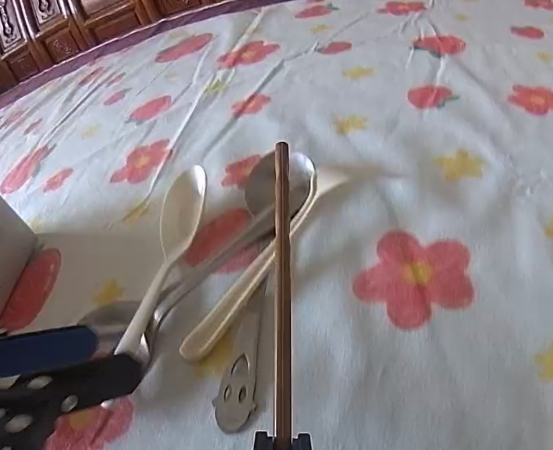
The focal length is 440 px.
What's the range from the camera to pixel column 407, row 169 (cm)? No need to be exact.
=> 25
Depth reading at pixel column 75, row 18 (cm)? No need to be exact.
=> 130
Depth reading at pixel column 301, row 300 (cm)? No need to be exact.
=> 21
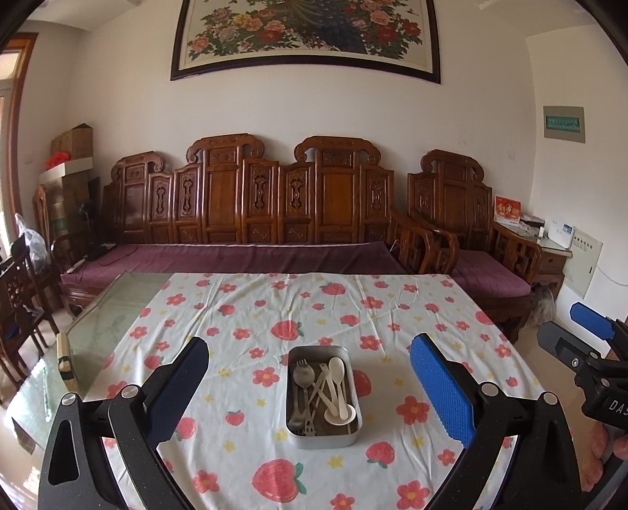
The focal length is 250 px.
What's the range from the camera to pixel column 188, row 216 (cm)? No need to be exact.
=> 146
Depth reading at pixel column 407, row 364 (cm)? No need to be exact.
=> 51
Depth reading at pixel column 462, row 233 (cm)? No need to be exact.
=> 151
